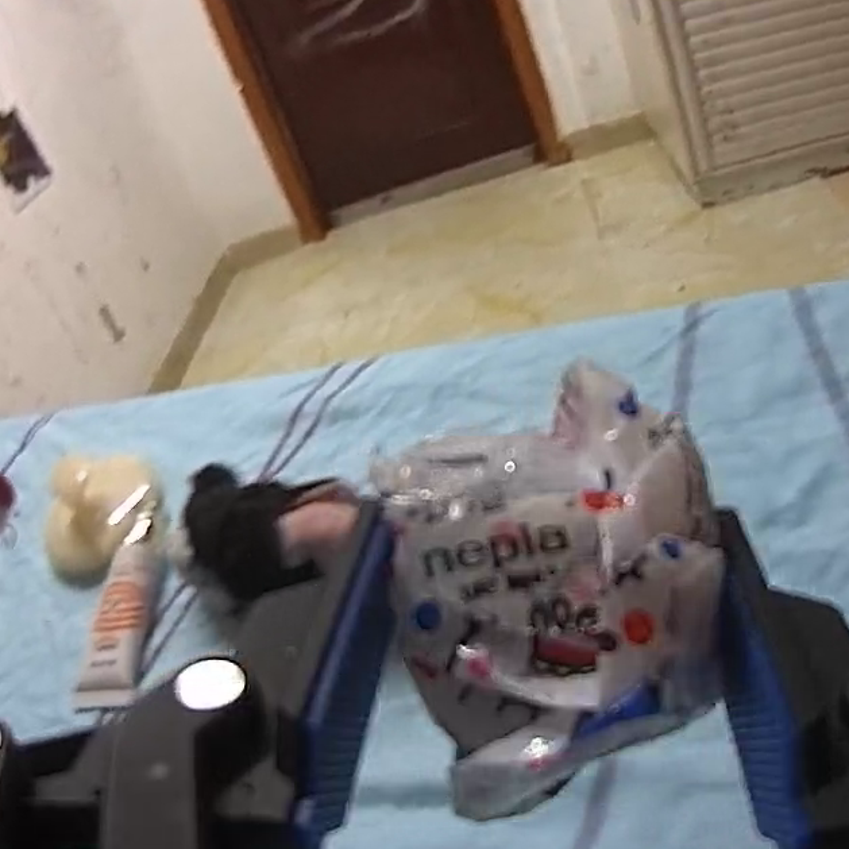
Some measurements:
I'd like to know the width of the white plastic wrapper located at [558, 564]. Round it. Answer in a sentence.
Edge to edge, the white plastic wrapper located at [558, 564] spans 4 centimetres.
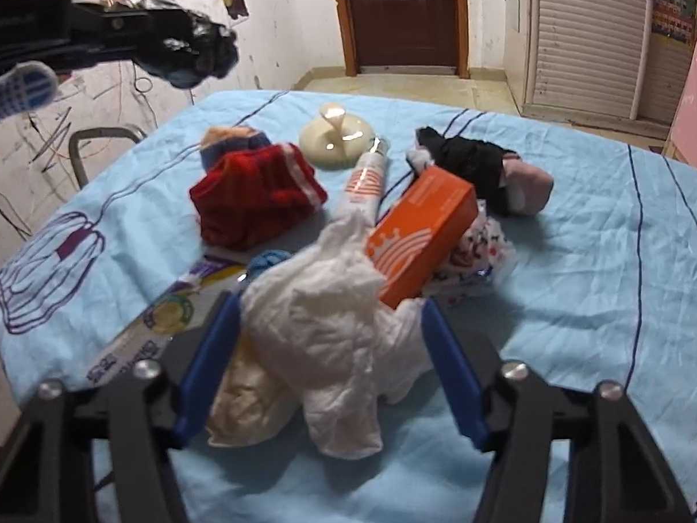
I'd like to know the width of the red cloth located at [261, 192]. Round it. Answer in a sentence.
Edge to edge, the red cloth located at [261, 192] spans 8 centimetres.
